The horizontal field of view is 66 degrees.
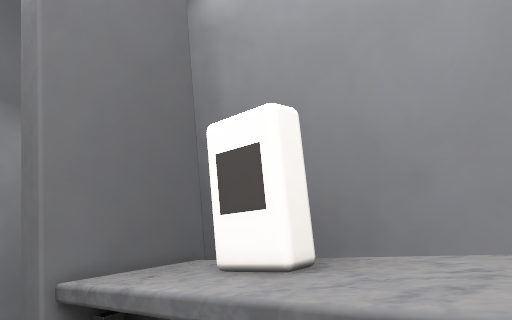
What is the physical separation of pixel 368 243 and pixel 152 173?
0.601 meters

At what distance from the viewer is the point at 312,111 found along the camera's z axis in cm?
110.6

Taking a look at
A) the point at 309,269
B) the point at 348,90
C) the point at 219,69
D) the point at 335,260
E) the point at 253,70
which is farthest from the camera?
the point at 219,69

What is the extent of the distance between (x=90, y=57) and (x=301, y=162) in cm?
64.6

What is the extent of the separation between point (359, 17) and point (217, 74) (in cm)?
55.6

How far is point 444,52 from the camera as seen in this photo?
87.1 centimetres

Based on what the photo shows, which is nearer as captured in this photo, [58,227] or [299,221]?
[299,221]

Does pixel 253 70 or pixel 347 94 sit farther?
pixel 253 70

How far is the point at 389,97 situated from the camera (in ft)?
3.127

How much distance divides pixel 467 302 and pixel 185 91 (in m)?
1.026

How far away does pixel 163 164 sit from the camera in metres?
1.115

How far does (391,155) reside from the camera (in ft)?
3.090

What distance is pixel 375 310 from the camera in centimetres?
35.9

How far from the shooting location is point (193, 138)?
121.3 cm

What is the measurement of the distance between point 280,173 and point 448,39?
1.702 ft

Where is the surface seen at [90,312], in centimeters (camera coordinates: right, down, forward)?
(-37.9, 34.9, 89.6)

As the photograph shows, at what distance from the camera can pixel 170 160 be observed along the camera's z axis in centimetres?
113.5

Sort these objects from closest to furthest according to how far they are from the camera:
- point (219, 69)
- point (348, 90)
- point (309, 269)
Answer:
point (309, 269), point (348, 90), point (219, 69)

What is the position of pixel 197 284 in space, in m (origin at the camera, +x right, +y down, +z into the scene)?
(-0.094, 0.200, 0.628)

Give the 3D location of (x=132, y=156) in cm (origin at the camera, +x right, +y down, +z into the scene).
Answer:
(-33.0, -0.9, 104.7)

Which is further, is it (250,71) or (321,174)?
(250,71)

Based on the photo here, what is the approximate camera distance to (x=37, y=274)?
0.844 meters

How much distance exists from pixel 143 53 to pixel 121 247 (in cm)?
55.0
